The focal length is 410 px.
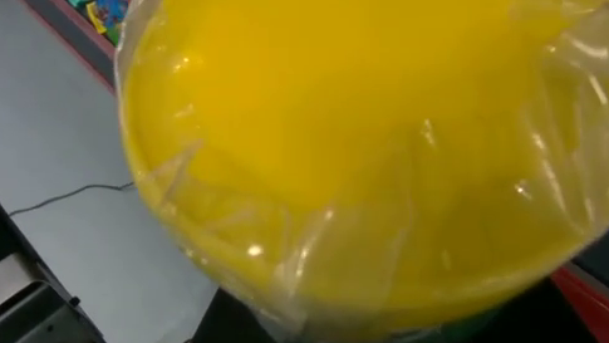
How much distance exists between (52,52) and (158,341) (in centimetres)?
133.9

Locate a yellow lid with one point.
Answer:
(369, 130)

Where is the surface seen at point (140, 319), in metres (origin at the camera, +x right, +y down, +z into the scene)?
(-0.477, 0.435, 1.240)

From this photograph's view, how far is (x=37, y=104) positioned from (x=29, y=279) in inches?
59.10

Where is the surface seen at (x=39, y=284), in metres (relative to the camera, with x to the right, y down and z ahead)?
(-0.280, 0.121, 0.459)

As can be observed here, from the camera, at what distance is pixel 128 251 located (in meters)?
1.343

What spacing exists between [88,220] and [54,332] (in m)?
1.091

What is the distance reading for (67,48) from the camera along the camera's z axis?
1.784 meters

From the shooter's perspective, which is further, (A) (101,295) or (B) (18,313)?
(A) (101,295)

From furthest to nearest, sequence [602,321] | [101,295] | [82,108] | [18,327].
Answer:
[82,108] > [101,295] > [18,327] > [602,321]

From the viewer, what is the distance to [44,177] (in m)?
1.538

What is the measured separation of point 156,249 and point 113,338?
273 millimetres

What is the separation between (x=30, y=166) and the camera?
157.3 cm

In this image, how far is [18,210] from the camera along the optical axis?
1496 millimetres

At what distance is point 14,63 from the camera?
1836mm

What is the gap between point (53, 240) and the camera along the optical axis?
1.424 meters

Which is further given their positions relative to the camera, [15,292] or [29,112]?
[29,112]

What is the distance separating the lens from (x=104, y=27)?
1.073m
